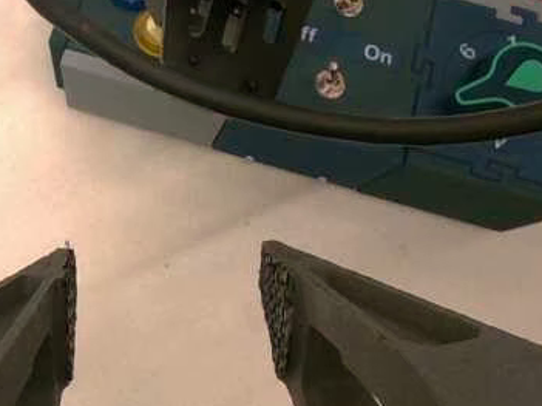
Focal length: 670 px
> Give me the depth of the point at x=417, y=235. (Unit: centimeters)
48.1 centimetres
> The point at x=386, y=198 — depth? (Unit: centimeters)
46.5 centimetres
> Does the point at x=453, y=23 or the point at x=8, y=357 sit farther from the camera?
the point at x=453, y=23
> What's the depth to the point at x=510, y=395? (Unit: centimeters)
8.3 centimetres
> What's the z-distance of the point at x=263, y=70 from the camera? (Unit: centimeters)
26.1 centimetres
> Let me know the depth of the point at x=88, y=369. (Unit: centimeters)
41.3 centimetres
